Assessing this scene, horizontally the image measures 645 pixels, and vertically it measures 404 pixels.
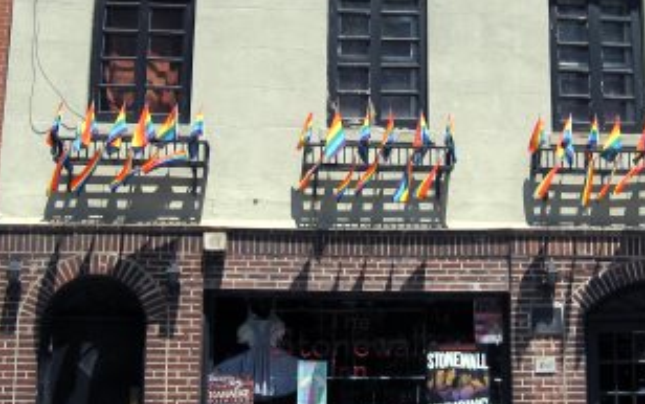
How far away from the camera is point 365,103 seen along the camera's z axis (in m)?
10.7

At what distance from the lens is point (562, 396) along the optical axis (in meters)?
10.1

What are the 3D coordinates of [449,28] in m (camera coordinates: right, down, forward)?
(1.37, -1.88, 10.74)

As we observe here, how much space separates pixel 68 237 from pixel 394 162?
3380mm

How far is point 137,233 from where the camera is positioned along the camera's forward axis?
1023cm

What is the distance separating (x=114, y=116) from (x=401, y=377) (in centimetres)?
405

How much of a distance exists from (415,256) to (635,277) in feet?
7.56

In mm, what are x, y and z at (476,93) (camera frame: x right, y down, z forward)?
(1645, -1163, 10615)

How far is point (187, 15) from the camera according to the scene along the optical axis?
1087 cm

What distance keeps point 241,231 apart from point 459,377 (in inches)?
107

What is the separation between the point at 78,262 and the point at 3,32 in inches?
102

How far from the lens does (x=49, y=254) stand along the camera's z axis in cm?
1020

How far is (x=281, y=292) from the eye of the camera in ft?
33.7

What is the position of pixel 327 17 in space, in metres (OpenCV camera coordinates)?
(0.06, -1.99, 10.78)

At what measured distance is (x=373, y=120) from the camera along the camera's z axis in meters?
10.6

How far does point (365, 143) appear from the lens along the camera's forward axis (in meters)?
10.3

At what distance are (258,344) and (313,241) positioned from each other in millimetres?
1209

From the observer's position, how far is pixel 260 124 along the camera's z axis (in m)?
10.5
